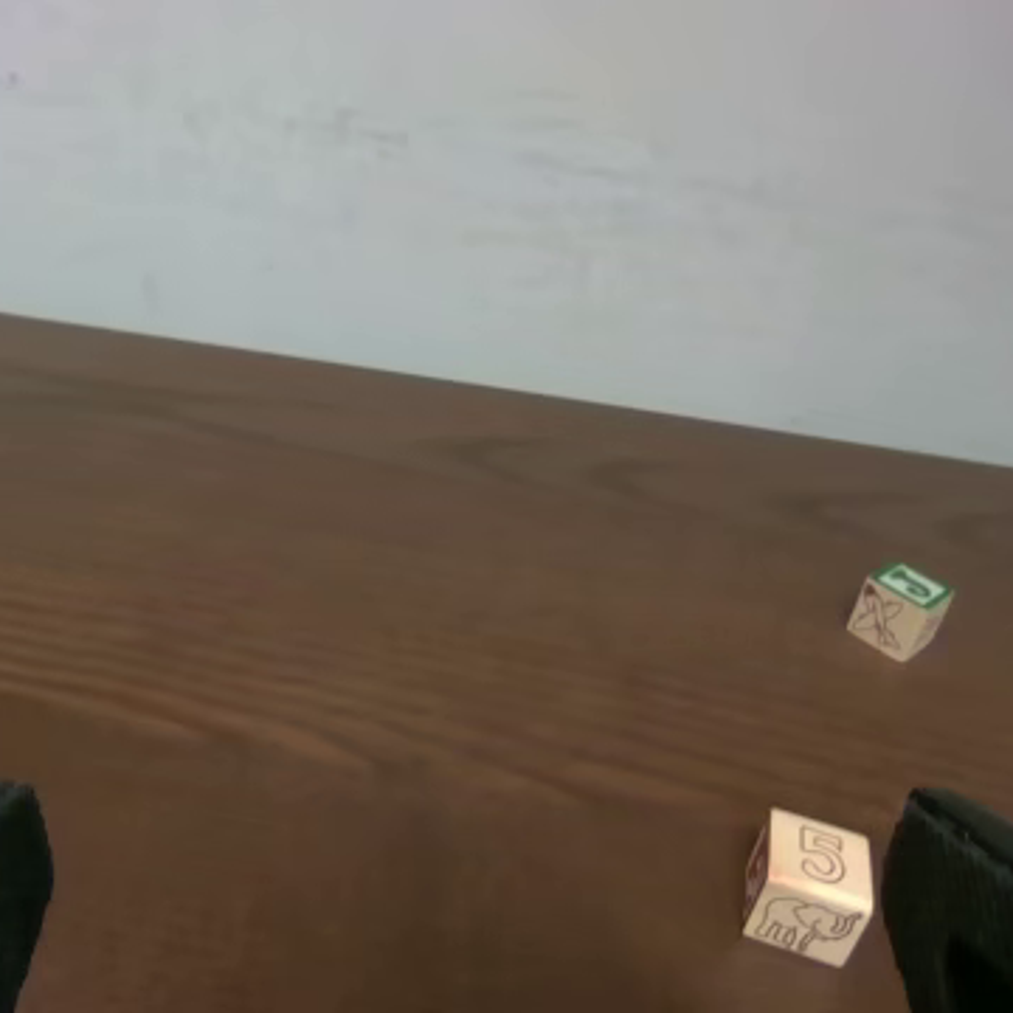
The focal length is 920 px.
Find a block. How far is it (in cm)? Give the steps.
Position in the image: (806, 915)
Endpoints: (790, 948), (831, 826)
Span in the image = sqrt((831 - 790)^2 + (948 - 826)^2) = 129 px
Real span ≈ 3.8 cm
Distance from the camera = focal length * real span / span in the image = 920 * 3.8 / 129 = 27.1 cm
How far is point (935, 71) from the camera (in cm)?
53.7
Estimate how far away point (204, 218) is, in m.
0.62
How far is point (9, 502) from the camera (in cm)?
43.6
